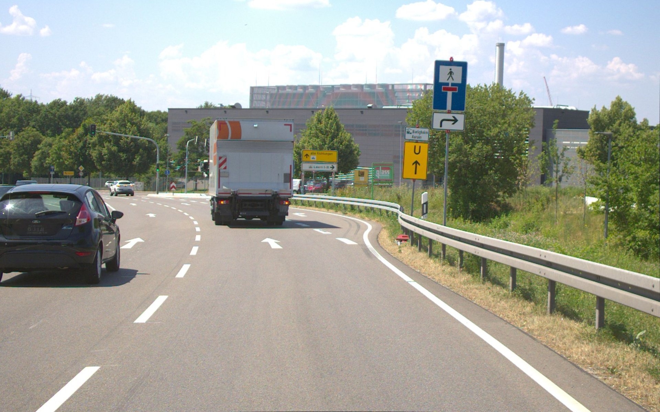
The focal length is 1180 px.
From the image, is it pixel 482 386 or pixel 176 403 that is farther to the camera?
pixel 482 386

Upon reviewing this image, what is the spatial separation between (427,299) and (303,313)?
2.26 m

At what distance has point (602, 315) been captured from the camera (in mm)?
13524

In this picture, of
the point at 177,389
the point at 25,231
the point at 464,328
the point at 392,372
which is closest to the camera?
the point at 177,389

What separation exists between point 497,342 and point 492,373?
5.86 feet

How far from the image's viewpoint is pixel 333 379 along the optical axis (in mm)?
9187

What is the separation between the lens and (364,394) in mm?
8442

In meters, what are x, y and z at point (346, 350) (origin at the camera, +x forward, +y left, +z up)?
(10.71, -0.17, -1.34)

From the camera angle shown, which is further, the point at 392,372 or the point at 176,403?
the point at 392,372

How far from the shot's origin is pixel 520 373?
9467 mm

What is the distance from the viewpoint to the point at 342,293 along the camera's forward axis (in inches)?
627

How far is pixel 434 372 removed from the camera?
9536 mm

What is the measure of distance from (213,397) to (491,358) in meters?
2.92

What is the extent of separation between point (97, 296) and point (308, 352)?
5.56 meters

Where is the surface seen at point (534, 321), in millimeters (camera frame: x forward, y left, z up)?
(12930, -2267, -1309)

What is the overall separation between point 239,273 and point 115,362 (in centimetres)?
952

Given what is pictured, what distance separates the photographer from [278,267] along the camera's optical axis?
808 inches

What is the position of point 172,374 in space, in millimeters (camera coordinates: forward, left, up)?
(9319, 1233, -1358)

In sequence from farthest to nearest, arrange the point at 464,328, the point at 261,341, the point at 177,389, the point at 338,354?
1. the point at 464,328
2. the point at 261,341
3. the point at 338,354
4. the point at 177,389

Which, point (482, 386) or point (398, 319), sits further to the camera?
point (398, 319)

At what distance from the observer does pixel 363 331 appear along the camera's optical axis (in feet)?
39.1

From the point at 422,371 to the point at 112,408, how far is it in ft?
8.87

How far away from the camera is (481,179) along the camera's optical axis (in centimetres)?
6320
